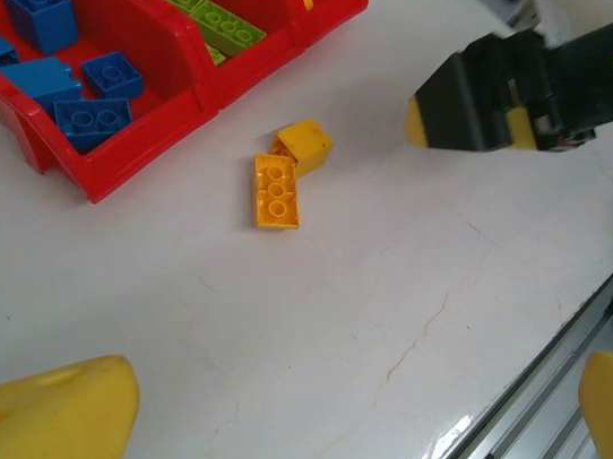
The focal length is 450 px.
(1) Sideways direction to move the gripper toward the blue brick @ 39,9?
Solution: Left.
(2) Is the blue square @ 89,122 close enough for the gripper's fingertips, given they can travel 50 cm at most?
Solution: Yes.
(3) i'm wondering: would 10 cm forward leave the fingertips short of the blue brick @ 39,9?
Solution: Yes.
